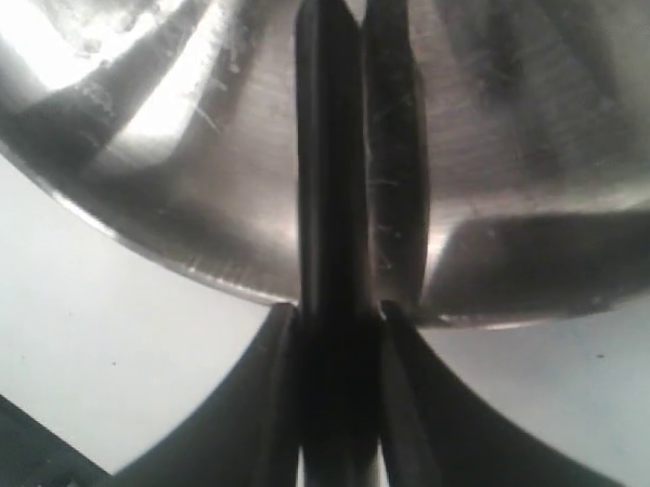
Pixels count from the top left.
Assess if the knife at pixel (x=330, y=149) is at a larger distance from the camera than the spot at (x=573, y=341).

No

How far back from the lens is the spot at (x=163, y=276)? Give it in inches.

6 in

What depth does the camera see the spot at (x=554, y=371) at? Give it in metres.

0.14 m

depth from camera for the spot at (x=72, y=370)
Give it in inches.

7 in

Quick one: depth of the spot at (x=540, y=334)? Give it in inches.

5 in

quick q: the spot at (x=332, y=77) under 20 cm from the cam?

Yes

